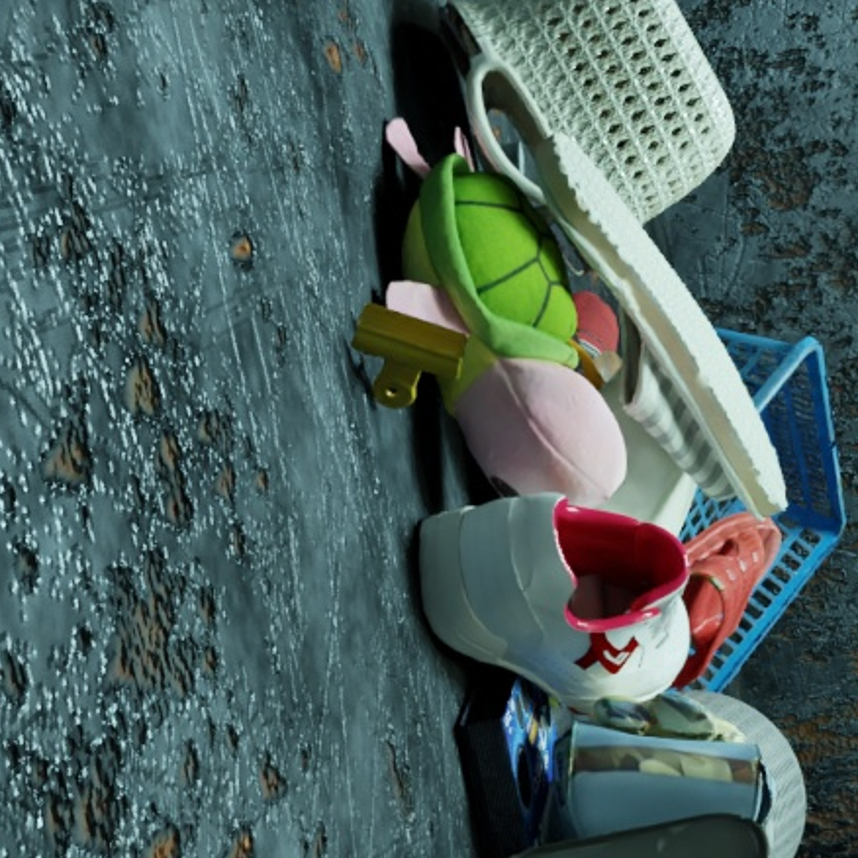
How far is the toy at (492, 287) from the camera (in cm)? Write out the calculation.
Edge pixels: (391, 121), (607, 500)
Real size across the line of sight ≈ 23.6 cm
Size in pixels = √((607 - 391)² + (500 - 121)²) = 436 px
Focal length ≈ 1800 px
Distance = focal length · real size / size in pixels = 1800 · 23.6 / 436 = 97.4 cm
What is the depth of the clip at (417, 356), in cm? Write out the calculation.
Edge pixels: (352, 344), (466, 344)
Real size across the line of sight ≈ 5.4 cm
Size in pixels = 466 - 352 = 114 px
Distance = focal length · real size / size in pixels = 1800 · 5.4 / 114 = 85.3 cm
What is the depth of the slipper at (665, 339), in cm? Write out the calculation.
Edge pixels: (547, 135), (785, 503)
Real size across the line of sight ≈ 25.1 cm
Size in pixels = √((785 - 547)² + (503 - 135)²) = 438 px
Distance = focal length · real size / size in pixels = 1800 · 25.1 / 438 = 103.2 cm
